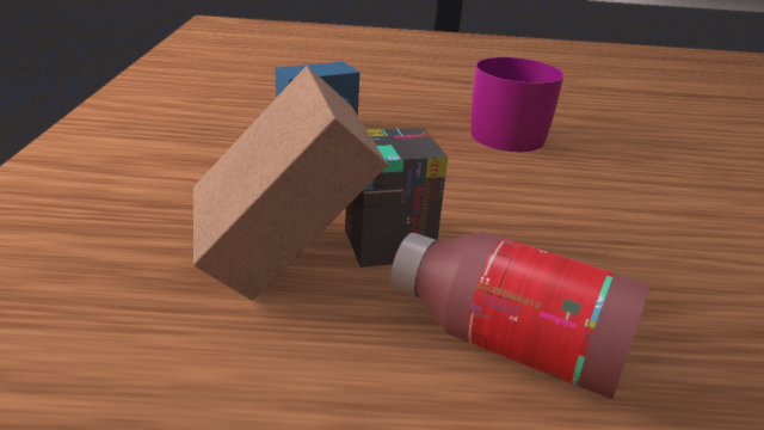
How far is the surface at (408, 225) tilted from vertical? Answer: 0°
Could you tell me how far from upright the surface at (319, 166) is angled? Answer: 0°
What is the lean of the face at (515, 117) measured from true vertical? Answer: 3°
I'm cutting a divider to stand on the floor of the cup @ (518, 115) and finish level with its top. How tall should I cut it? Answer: 5.5 centimeters
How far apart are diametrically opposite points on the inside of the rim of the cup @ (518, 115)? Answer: 7.0 centimeters
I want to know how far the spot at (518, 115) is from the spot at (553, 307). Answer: 26.5 centimeters
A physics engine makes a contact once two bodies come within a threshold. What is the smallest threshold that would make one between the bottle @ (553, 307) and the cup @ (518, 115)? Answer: 20.7 centimeters
